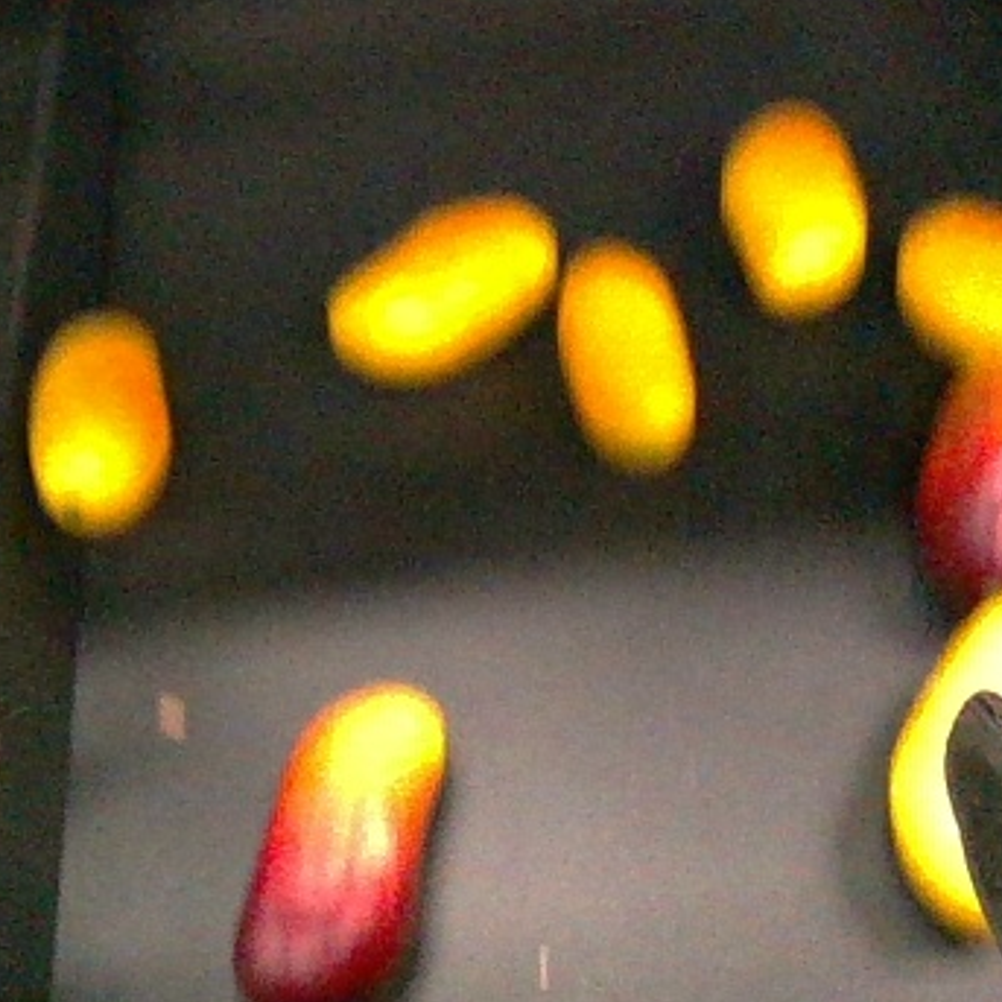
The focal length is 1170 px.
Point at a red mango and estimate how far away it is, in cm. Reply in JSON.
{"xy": [331, 907], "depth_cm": 39.7}
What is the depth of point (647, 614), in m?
0.50
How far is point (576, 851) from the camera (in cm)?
43.7
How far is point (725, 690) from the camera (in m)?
0.47
